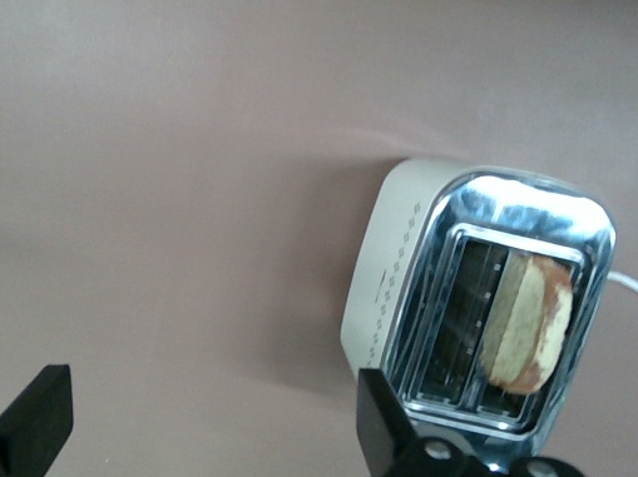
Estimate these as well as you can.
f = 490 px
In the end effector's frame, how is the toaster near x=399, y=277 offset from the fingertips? 13.5 centimetres to the right; 3.0 centimetres down; 23.4 centimetres forward
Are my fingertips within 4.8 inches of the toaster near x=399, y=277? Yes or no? no
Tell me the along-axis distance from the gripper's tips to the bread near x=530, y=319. 18.8 centimetres
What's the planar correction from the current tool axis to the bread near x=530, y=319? 22.1 centimetres to the right; 5.0 centimetres down
